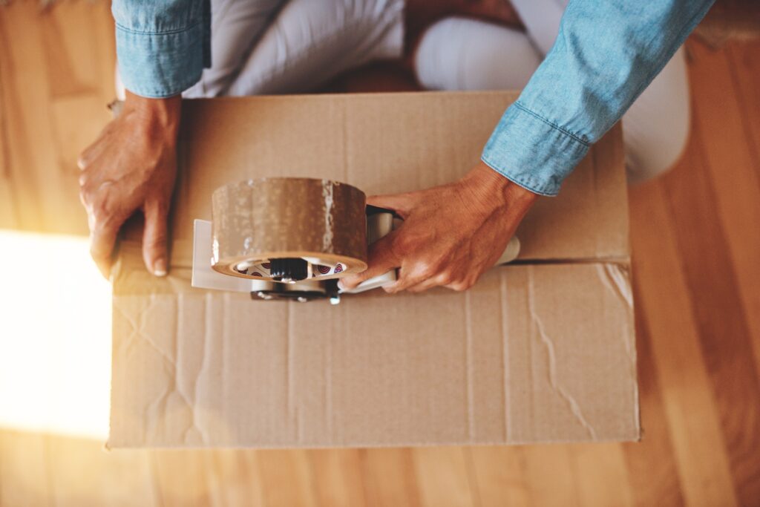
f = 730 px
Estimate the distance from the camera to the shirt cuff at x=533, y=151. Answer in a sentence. Its depth is about 26.8 inches.
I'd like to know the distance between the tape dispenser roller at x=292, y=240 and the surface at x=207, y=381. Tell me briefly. Roughly 10.1 inches.
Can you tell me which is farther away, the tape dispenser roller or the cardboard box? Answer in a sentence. The cardboard box is further.
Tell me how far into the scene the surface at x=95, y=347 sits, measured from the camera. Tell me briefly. Roughly 42.3 inches from the viewpoint.
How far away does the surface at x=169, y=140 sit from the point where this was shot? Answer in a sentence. It's roughly 29.2 inches from the lens.
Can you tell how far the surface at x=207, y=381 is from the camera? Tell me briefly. 28.8 inches, roughly.
